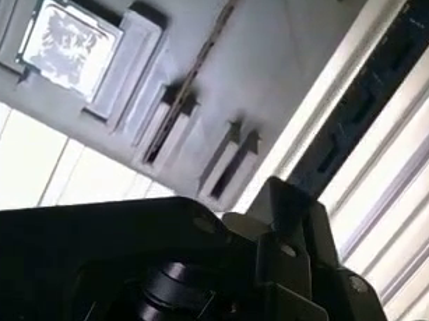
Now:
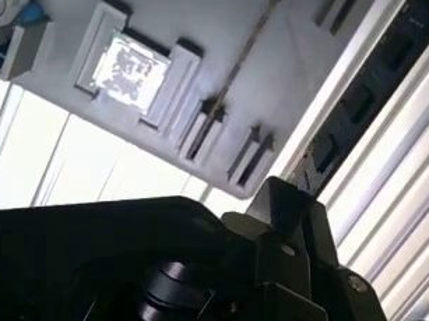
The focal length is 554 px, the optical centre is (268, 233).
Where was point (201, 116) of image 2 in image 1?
[163, 107]
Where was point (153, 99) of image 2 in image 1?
[99, 83]
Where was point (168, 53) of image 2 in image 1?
[118, 21]
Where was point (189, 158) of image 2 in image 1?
[146, 161]
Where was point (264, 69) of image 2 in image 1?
[246, 46]
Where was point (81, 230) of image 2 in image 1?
on the gripper
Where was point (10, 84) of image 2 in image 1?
out of view
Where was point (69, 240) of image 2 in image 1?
on the gripper
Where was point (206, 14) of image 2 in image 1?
out of view
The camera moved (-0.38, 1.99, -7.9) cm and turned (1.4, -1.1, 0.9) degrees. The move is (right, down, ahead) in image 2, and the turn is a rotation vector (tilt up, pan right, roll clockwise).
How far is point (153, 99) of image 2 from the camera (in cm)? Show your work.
Same point in image 1: (99, 83)
Lens distortion: small
With the camera's turn undone = (99, 83) rotated by (-1.4, 1.1, -0.9) degrees = (109, 101)
Disparity in x = 109 − 153 = -44 px
Pixels from centre = 109 − 268 = -159 px
Depth = (focal length × move right − pixels from centre × move ahead) ÷ disparity = (554 × (-0.38) − (-159) × (-7.9)) ÷ (-44) = (-210.52 − 1256.1) ÷ (-44) = -1466.62 ÷ (-44) = 33.3 cm
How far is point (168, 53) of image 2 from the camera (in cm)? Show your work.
Same point in image 1: (118, 21)
Lens distortion: small
With the camera's turn undone = (118, 21) rotated by (-1.4, 1.1, -0.9) degrees = (127, 40)
Disparity in x = 127 − 168 = -41 px
Pixels from centre = 127 − 268 = -141 px
Depth = (focal length × move right − pixels from centre × move ahead) ÷ disparity = (554 × (-0.38) − (-141) × (-7.9)) ÷ (-41) = (-210.52 − 1113.9) ÷ (-41) = -1324.42 ÷ (-41) = 32.3 cm
